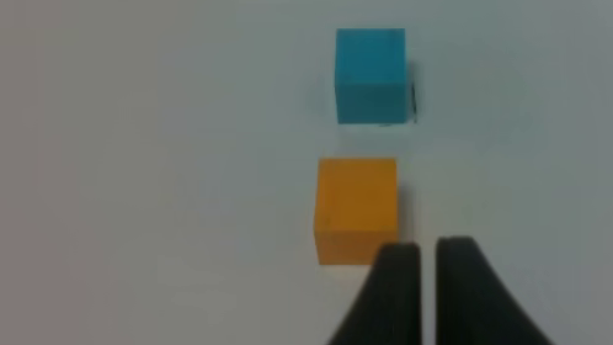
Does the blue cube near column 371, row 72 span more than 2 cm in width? yes
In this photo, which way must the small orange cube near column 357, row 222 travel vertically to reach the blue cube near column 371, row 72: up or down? up
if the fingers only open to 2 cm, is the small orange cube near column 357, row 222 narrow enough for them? no
